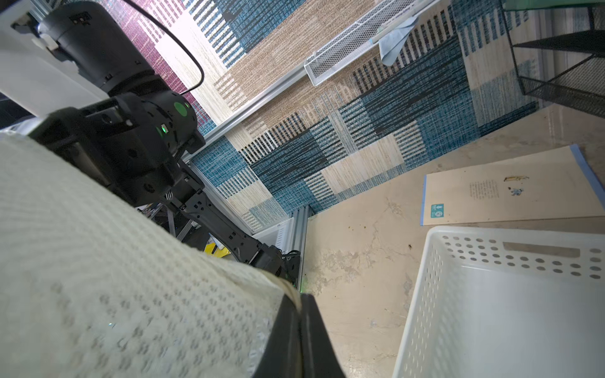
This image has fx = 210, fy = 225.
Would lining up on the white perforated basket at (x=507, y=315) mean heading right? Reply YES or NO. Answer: YES
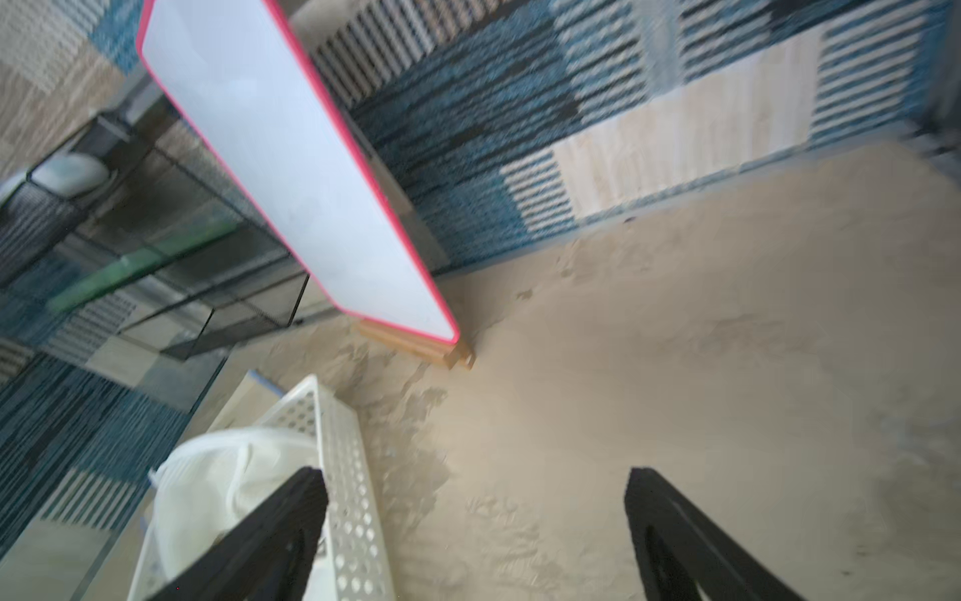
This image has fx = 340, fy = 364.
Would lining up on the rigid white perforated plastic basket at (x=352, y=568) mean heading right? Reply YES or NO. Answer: NO
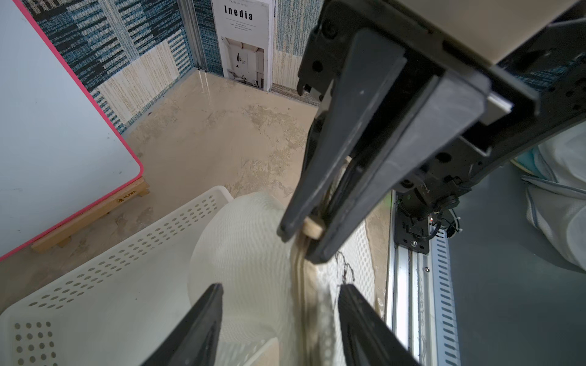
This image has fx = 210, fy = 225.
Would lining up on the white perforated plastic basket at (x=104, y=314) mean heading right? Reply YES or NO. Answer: NO
